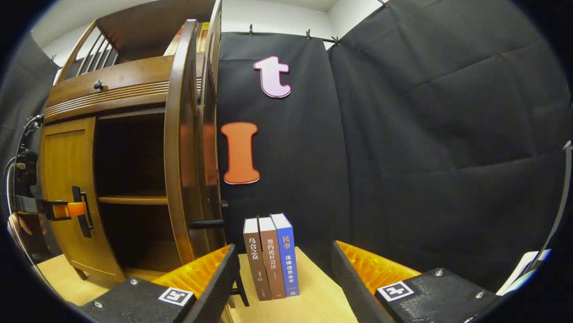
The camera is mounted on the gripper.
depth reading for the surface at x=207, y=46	438 millimetres
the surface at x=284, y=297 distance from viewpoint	490 millimetres
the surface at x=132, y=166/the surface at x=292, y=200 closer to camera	the surface at x=132, y=166
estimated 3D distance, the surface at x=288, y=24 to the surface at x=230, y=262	2431 millimetres
